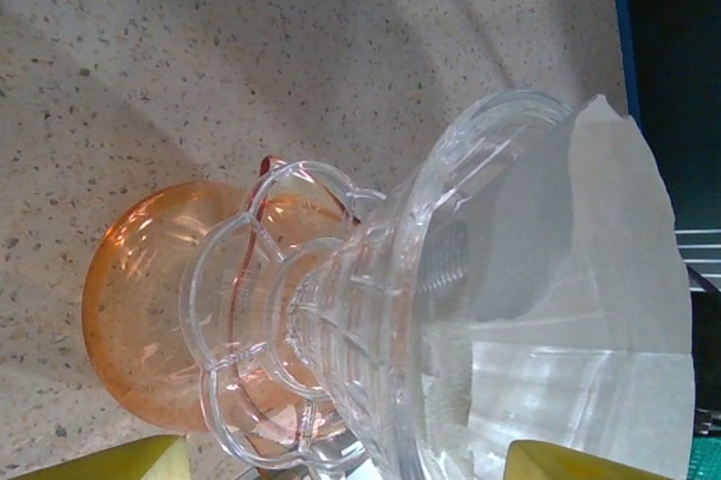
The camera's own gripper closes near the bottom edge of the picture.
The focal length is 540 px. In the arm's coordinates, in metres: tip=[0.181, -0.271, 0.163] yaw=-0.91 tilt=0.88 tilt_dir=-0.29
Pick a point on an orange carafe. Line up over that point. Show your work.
Orange carafe: at (137, 312)
Going straight down, the gripper lands at: (345, 466)
Gap right in the image ≈ 0.027 m, after correcting for the viewing angle (in raw pixels, the point is left of the landing spot)
Gap up in the image ≈ 0.015 m
Image right, in the arm's axes = (cos(yaw), sin(yaw)) = (cos(-0.91), sin(-0.91)) = (0.614, -0.790)
Image up, in the arm's axes = (-sin(yaw), cos(yaw)) = (0.790, 0.614)
Move = gap right × image right + gap up × image up = 0.027 × (0.614, -0.790) + 0.015 × (0.790, 0.614) = (0.028, -0.012) m
Target = tip + move = (0.181, -0.271) + (0.028, -0.012) = (0.209, -0.283) m
Distance to move = √(0.028² + (-0.012)²) = 0.030 m
Lined up to begin with (within 0.02 m)? 0.030 ≥ 0.02, so no
